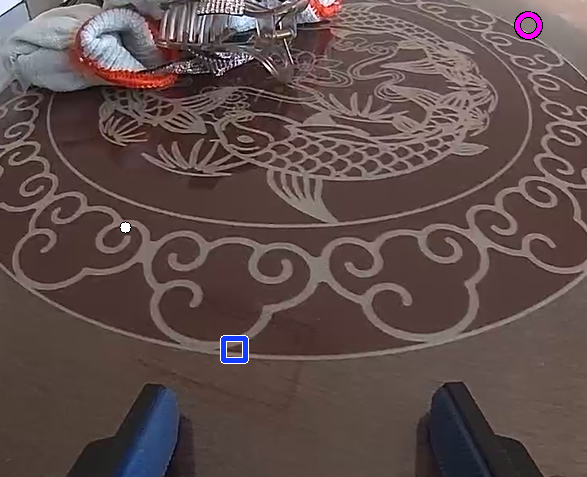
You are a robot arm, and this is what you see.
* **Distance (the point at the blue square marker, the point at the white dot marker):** 67 mm
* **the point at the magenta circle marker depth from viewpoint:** 299 mm
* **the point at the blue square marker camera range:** 137 mm
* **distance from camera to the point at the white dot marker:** 171 mm
